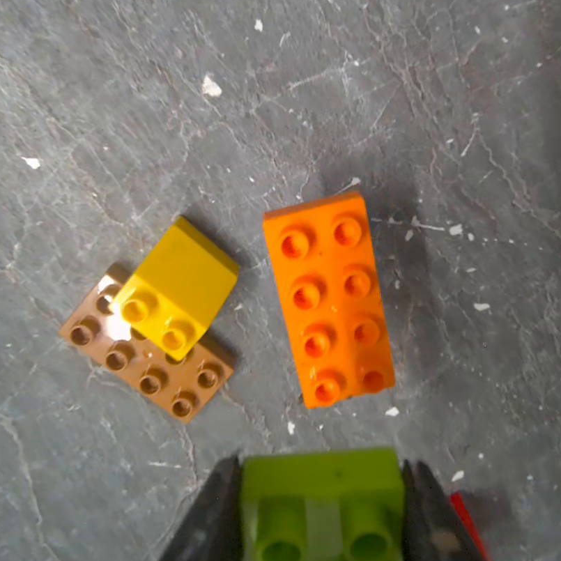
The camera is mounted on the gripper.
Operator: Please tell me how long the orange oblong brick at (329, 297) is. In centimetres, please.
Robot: 6.1 cm.
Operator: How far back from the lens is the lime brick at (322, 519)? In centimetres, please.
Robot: I'd estimate 8.4 cm.
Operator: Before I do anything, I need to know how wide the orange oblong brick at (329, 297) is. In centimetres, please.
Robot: About 3.1 cm.
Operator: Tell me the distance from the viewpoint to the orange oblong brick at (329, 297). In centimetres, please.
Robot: Looks like 14.7 cm.
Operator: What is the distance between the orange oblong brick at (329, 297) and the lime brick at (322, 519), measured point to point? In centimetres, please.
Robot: My estimate is 6.8 cm.
